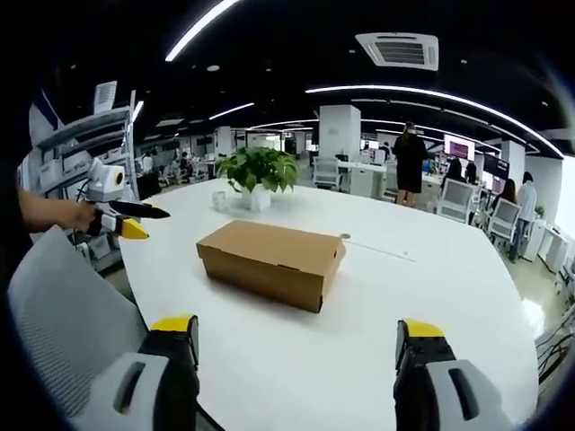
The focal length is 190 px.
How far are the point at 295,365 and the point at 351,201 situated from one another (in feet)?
3.040

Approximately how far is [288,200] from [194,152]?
623.5 cm

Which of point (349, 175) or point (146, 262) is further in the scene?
point (349, 175)

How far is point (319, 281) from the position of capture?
0.298 m

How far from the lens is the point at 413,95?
10.312ft

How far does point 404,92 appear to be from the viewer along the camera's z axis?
318.0cm

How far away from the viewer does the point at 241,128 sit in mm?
5451

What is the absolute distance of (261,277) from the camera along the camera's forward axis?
34.9 centimetres

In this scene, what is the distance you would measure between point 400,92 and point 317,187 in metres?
3.447

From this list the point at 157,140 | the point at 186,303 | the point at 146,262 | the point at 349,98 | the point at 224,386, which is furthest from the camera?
the point at 157,140

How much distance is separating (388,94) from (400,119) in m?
1.690

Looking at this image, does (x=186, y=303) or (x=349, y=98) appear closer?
(x=186, y=303)

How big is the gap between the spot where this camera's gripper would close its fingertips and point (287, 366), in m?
0.182

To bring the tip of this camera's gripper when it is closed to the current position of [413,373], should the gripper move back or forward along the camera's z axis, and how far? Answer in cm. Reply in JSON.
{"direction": "back", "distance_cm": 7.7}

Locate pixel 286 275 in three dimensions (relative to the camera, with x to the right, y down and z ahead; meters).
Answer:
(-0.016, 0.076, 0.321)

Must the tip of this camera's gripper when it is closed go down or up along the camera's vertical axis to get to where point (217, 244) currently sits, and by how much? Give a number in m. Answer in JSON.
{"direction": "up", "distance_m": 0.026}

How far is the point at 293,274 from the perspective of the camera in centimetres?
31.3

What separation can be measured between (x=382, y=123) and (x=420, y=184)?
4.391 metres

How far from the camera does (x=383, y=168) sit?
116.41 inches

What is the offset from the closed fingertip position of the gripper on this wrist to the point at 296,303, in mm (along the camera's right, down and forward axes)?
(-8, 84, 217)

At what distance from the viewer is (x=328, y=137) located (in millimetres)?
5126

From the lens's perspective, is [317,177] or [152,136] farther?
[152,136]

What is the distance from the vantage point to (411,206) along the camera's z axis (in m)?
2.449

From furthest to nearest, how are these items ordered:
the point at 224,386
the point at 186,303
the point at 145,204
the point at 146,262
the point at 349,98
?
the point at 349,98, the point at 146,262, the point at 186,303, the point at 145,204, the point at 224,386

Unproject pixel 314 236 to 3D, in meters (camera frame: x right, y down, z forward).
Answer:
(0.043, 0.013, 0.422)

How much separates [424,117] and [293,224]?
6.598m

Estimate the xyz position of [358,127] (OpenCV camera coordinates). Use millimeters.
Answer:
(1968, -3250, 5113)
